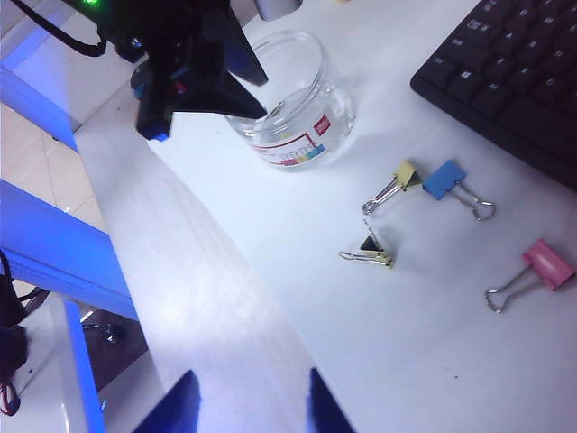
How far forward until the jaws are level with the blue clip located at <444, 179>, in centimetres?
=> approximately 19.7 centimetres
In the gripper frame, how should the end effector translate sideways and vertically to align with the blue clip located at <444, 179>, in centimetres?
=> right: 11.0 centimetres and down: 4.7 centimetres
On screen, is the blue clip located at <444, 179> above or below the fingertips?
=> above
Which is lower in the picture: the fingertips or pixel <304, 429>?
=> pixel <304, 429>
